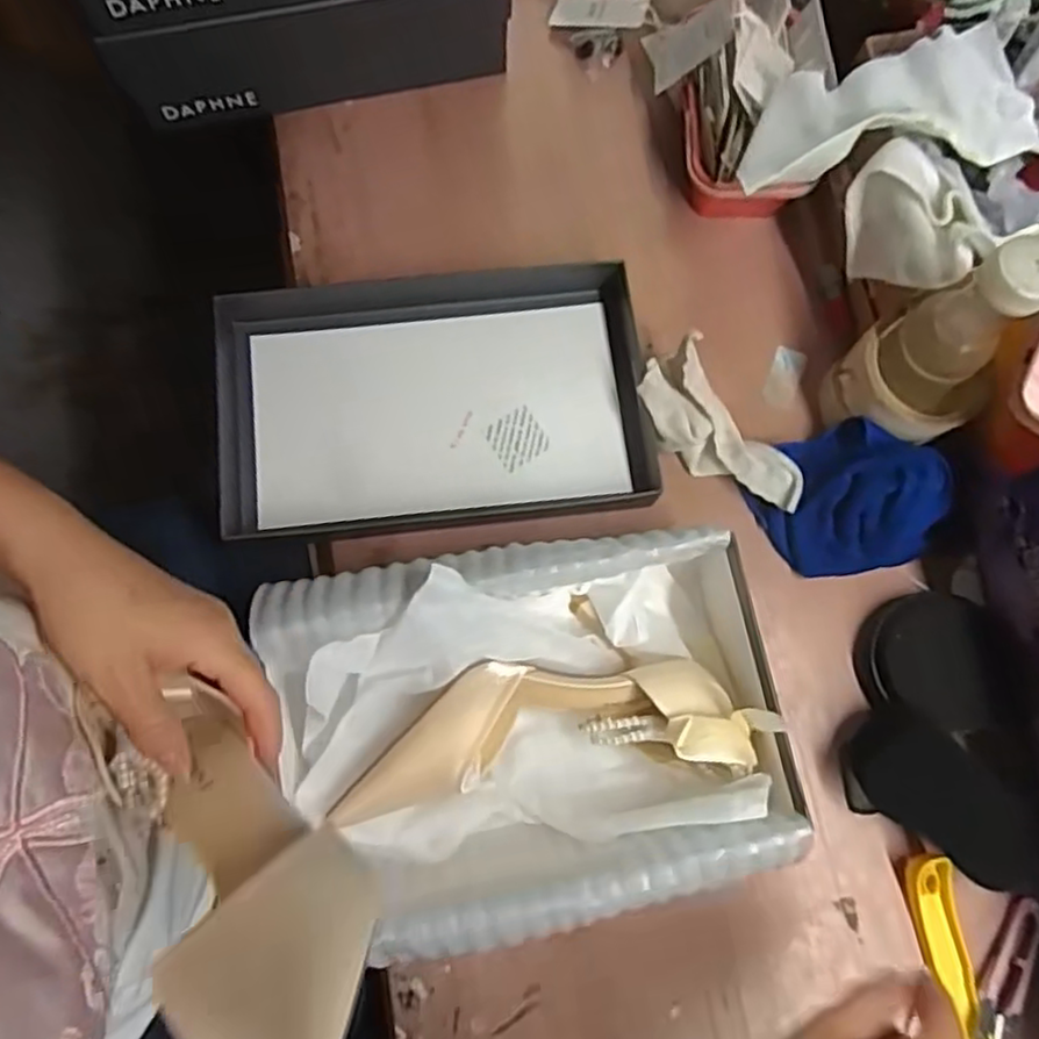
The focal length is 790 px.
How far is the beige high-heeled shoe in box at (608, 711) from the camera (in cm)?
49.3
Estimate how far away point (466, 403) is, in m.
0.564
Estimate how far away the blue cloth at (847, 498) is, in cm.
54.7
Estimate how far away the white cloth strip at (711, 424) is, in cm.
56.6
